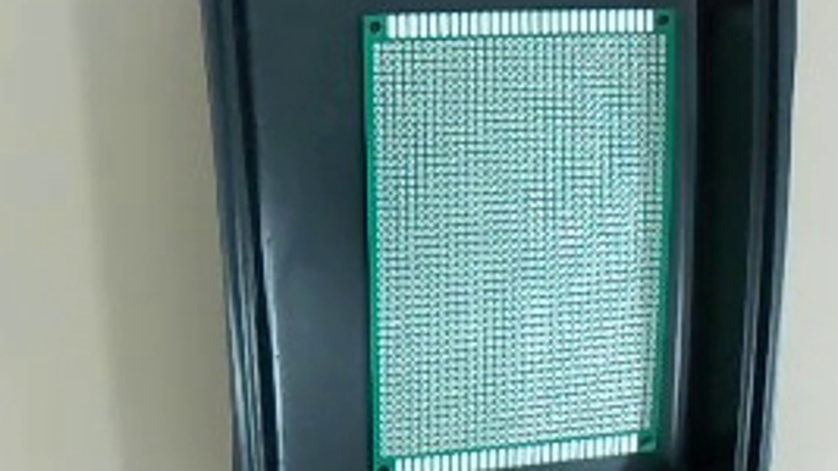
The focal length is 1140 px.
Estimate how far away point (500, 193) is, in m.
0.277
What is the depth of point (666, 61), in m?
0.272
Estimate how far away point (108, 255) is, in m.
0.273
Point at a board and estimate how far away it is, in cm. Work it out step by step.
Location: (519, 243)
Endpoints: (519, 10), (519, 466)
Size in pixels = 466 - 10 = 456 px
Physical size ≈ 12.0 cm
Distance = focal length * physical size / size in pixels = 1140 * 12.0 / 456 = 30.0 cm
